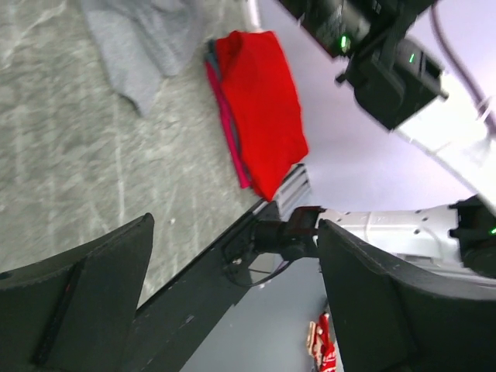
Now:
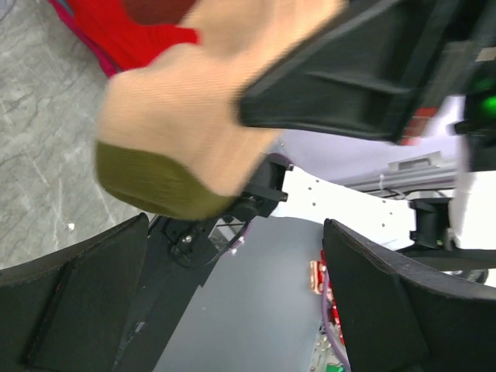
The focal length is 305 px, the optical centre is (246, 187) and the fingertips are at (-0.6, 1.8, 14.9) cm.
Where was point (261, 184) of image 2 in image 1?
[305, 227]
